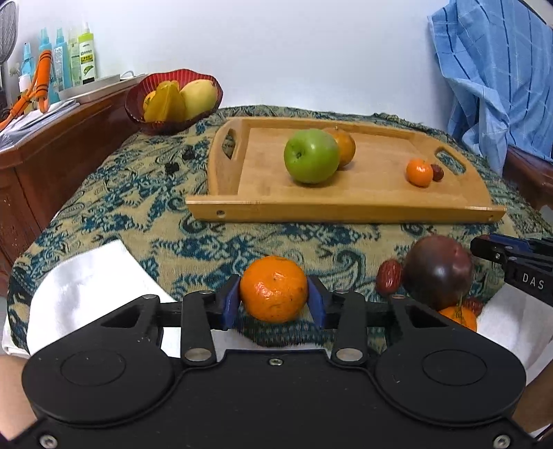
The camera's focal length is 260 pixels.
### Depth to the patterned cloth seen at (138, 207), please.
26.3 centimetres

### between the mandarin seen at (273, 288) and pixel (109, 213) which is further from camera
Pixel (109, 213)

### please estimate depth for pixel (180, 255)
21.0 centimetres

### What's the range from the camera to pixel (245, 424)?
3.9 centimetres

